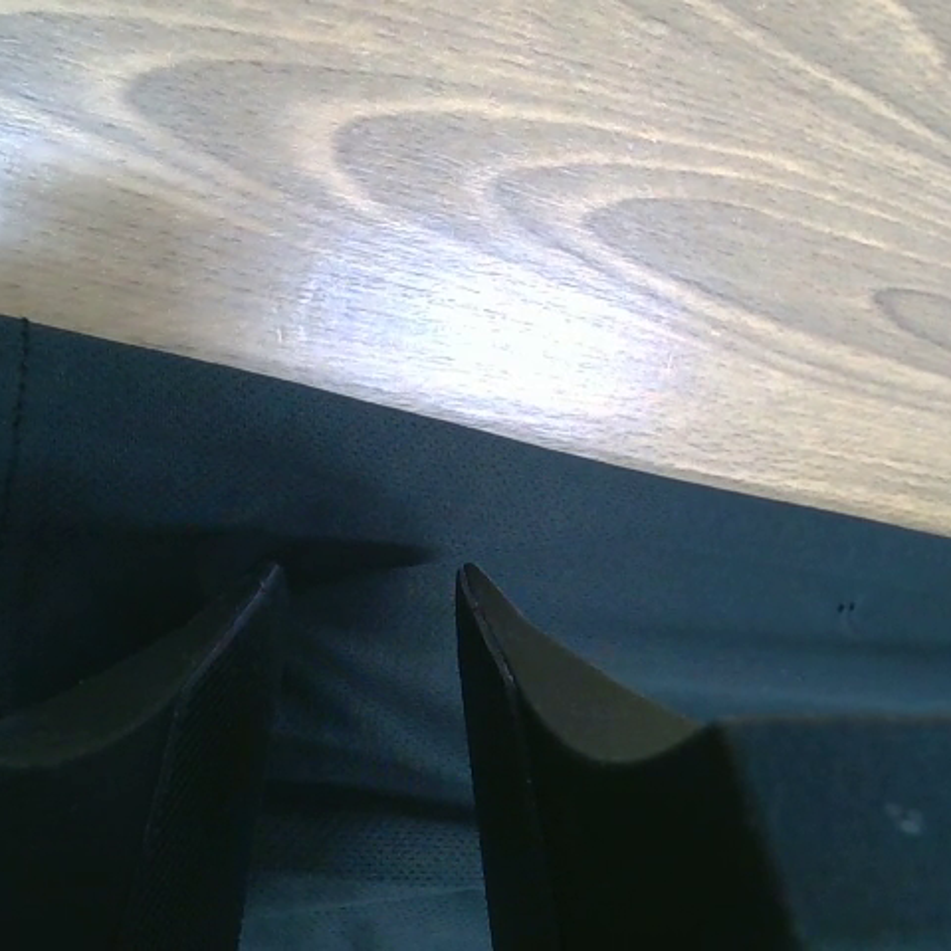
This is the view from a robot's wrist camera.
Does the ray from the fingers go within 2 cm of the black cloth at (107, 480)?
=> No
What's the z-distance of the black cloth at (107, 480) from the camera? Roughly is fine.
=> 13 cm
